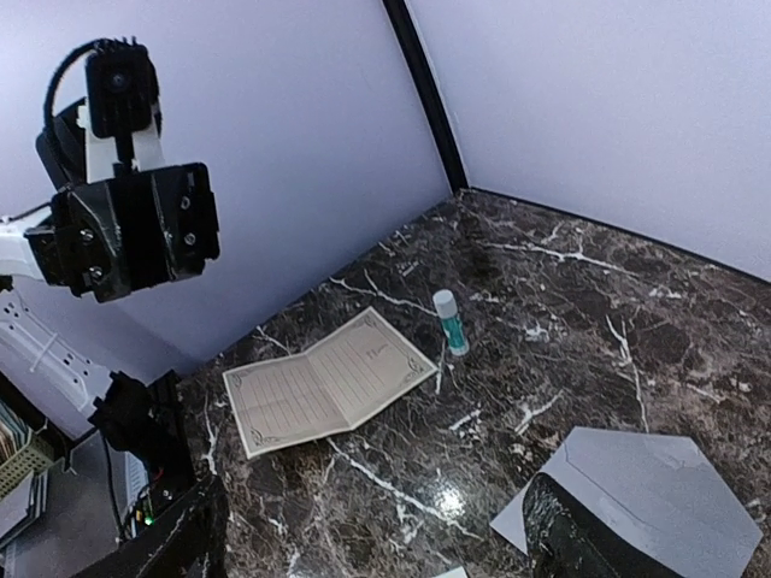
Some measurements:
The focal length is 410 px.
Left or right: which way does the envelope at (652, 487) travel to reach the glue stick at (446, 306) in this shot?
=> left
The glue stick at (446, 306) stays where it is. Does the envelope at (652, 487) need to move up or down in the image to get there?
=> up
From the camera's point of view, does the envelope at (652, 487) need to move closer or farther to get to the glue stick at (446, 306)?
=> farther
